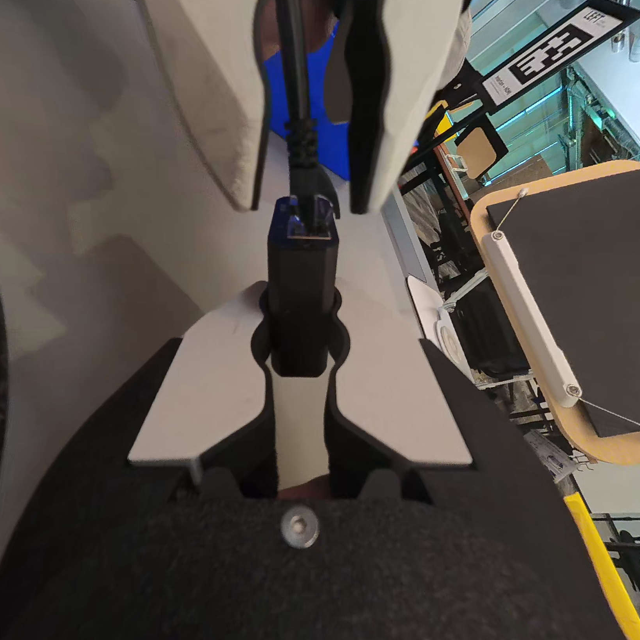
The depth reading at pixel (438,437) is 0.069 m.
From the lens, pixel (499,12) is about 4.790 m away.
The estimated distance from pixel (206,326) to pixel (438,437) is 0.070 m.
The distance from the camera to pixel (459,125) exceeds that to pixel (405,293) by 0.533 m.
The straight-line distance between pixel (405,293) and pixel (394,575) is 0.451 m.
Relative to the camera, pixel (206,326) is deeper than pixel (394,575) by 0.050 m.
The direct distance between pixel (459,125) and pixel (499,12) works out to 6.027 m.
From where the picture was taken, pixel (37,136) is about 0.136 m away.
